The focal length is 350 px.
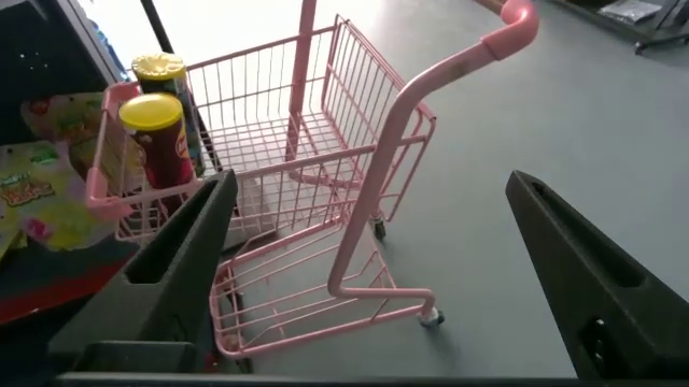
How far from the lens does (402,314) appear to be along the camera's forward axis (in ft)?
3.129

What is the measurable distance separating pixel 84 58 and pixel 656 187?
1939 mm

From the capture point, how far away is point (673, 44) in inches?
84.72

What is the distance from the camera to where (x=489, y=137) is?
1.617m

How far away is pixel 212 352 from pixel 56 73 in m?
0.706

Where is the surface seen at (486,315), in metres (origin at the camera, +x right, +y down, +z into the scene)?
(0.447, 0.377, 1.088)

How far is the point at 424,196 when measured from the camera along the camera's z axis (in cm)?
139.3

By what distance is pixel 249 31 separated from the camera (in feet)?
7.626

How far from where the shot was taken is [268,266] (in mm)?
1166

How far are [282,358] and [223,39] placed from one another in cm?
199.1

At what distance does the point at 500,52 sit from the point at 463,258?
3.102ft

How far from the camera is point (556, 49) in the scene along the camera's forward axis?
7.023ft

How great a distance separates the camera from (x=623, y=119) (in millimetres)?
1706

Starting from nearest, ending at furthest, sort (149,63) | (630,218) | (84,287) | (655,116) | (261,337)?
(149,63) → (84,287) → (261,337) → (630,218) → (655,116)

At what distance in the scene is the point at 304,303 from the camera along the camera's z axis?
1083 millimetres

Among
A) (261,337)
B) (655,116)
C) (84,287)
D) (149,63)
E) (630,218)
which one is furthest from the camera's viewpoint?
(655,116)

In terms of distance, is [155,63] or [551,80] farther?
[551,80]

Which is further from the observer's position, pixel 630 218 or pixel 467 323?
pixel 630 218

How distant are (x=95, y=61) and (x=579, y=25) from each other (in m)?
2.750

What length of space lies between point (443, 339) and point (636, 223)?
927 millimetres

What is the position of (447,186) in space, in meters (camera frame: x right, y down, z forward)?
(0.426, -0.027, 1.424)

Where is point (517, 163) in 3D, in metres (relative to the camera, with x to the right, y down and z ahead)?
(0.753, -0.126, 1.509)

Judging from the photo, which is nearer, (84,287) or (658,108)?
(84,287)
